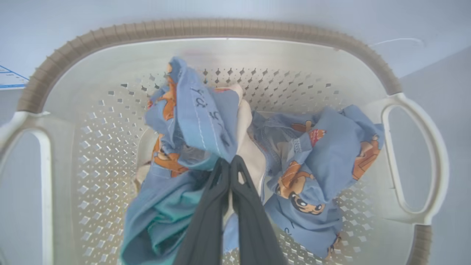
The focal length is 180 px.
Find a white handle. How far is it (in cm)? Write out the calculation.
Pixel: (415, 162)
Endpoints: (401, 92), (432, 217)
Span in the image = sqrt((432 - 401)^2 + (217 - 92)^2) = 129 px
Real span: about 10.1 cm
Depth = focal length * real span / span in the image = 180 * 10.1 / 129 = 14.1 cm
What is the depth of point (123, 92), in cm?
16.3
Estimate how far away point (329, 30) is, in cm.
15.4
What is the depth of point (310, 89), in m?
0.206
